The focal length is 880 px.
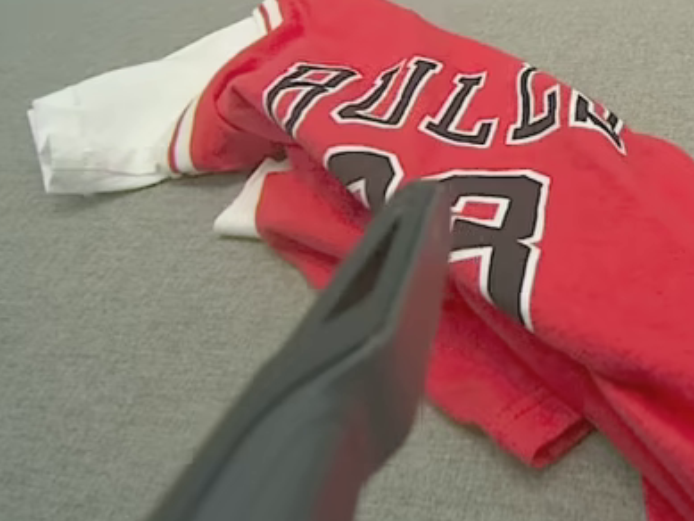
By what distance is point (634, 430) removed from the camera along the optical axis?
0.710 ft

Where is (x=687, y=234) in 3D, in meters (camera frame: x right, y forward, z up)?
(0.093, 0.234, 0.005)

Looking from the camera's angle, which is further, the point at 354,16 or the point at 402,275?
the point at 354,16

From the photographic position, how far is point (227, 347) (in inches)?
12.61

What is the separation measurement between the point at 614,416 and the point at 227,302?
155 millimetres

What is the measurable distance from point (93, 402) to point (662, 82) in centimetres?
25.1

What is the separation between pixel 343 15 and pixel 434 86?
11.2cm

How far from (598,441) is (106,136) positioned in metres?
0.26

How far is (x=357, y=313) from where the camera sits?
9.1 centimetres

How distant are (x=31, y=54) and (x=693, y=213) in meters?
0.44

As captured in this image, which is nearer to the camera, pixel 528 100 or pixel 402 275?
pixel 402 275

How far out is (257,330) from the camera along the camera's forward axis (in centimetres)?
32.0

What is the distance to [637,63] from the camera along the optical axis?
38.8 centimetres

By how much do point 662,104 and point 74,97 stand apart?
25.7 centimetres

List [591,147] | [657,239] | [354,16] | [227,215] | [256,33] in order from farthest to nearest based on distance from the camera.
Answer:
[256,33]
[354,16]
[227,215]
[591,147]
[657,239]

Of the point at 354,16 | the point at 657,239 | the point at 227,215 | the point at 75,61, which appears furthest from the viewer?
the point at 75,61

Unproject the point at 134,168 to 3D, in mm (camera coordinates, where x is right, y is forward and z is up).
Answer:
(-85, 403, 40)

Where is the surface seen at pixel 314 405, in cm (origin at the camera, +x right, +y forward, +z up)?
(-0.2, 8.2, -1.2)

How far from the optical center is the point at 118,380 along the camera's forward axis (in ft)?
1.06

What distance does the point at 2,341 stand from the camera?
358 millimetres

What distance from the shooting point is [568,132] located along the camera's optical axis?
0.908 feet

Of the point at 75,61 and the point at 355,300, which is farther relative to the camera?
the point at 75,61

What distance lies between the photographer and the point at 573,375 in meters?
0.24
